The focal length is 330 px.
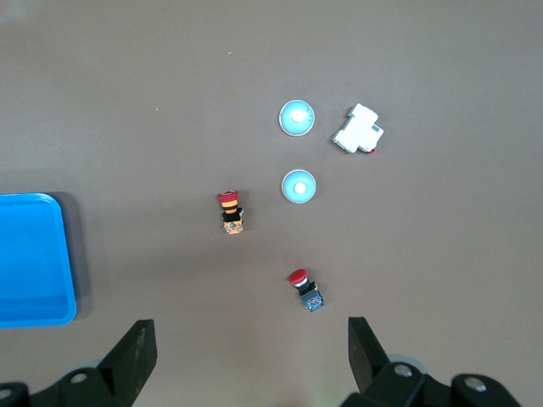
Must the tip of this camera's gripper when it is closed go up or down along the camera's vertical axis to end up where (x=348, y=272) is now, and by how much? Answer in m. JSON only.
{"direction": "down", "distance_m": 0.075}

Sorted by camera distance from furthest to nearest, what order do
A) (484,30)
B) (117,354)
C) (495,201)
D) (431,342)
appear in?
(431,342), (495,201), (484,30), (117,354)

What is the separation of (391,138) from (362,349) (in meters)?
0.551

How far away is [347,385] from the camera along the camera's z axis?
69.3cm

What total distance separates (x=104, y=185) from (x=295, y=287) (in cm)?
42.2

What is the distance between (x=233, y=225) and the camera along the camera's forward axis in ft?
2.006

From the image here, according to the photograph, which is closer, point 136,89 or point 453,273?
point 136,89

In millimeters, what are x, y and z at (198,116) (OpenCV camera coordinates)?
(-139, -163, 606)

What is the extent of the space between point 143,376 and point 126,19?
634 mm

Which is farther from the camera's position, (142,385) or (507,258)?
(507,258)

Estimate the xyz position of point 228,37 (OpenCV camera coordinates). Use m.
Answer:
(-0.080, -0.300, 0.584)

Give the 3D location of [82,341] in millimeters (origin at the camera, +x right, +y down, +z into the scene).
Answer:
(-397, 285, 677)

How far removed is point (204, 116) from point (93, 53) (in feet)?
0.747

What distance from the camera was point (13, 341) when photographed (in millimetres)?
678

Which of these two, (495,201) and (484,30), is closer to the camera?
(484,30)

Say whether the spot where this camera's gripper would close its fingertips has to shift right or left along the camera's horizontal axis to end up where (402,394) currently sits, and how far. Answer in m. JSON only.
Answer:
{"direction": "right", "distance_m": 0.048}

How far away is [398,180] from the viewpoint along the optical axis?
0.623 meters

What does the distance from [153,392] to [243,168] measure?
1.696ft

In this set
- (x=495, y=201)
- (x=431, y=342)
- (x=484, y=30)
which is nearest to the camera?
(x=484, y=30)

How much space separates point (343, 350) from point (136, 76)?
672mm

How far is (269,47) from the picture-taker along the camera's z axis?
0.587m

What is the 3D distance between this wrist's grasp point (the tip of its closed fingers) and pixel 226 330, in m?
0.553

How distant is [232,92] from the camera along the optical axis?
1.968 feet

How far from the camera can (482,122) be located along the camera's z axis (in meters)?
0.604

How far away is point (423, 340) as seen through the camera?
26.57 inches

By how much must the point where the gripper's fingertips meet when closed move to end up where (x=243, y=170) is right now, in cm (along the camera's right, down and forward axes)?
(-4.6, -12.6, 45.8)

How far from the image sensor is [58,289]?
2.157 ft
